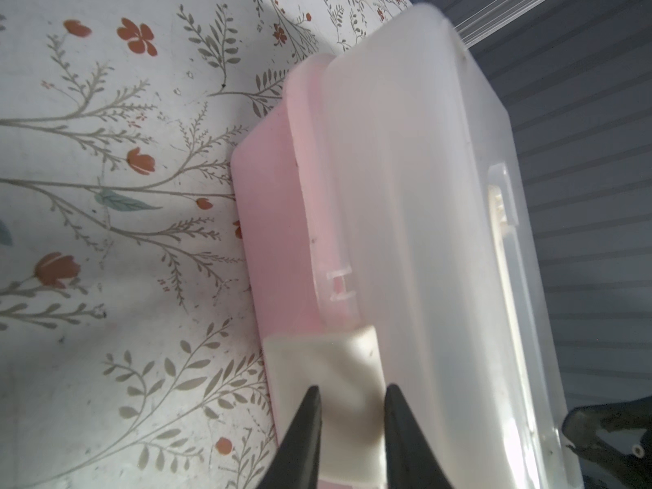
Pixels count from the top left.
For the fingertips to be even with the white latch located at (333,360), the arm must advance 0.4 inches.
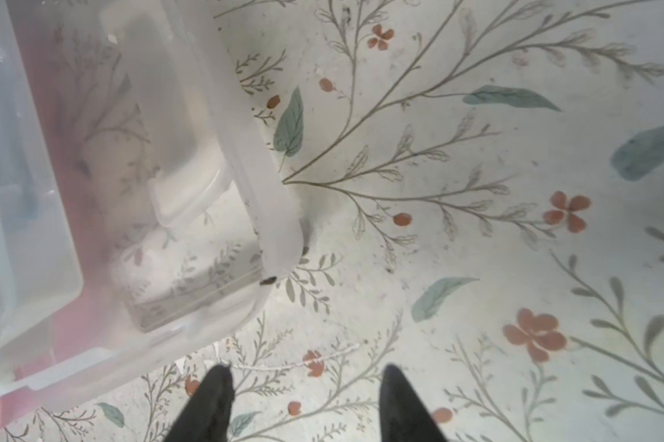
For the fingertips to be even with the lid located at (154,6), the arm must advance 8.1 inches.
